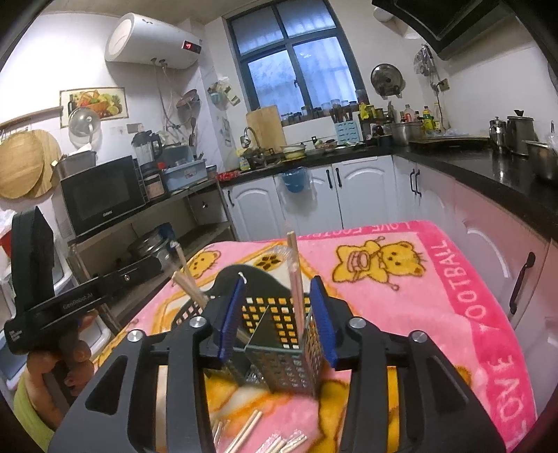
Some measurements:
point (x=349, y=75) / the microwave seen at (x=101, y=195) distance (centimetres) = 211.1
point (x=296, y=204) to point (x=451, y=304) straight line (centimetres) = 127.8
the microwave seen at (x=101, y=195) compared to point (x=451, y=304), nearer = point (x=451, y=304)
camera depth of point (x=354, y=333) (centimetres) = 7.2
